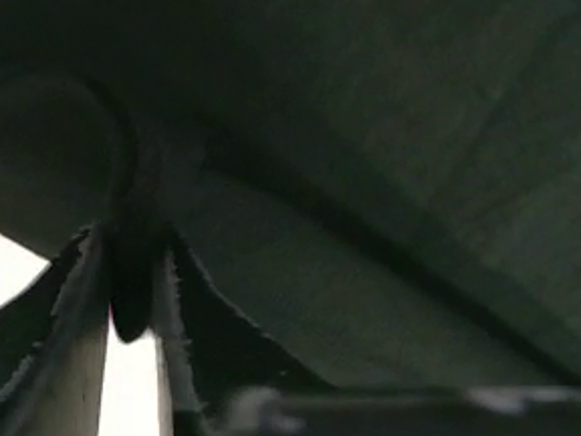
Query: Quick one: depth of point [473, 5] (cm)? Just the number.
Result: 18.9
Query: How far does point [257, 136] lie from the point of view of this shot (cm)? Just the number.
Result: 19.5
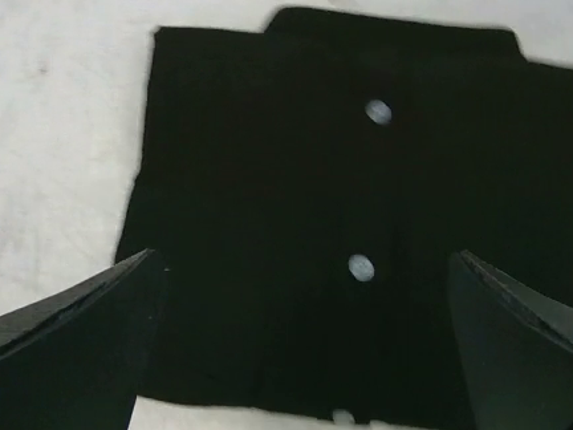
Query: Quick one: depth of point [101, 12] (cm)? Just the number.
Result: 33.7
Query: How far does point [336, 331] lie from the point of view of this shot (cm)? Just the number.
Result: 28.7
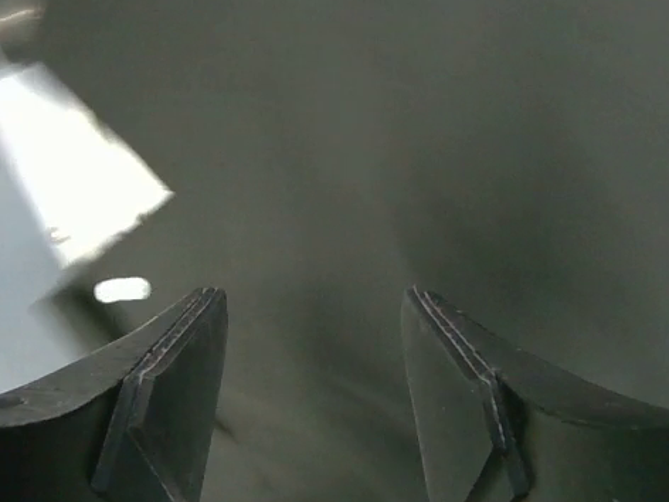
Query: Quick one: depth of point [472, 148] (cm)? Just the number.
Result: 21.0
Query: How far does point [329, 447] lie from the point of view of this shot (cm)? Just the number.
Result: 28.3
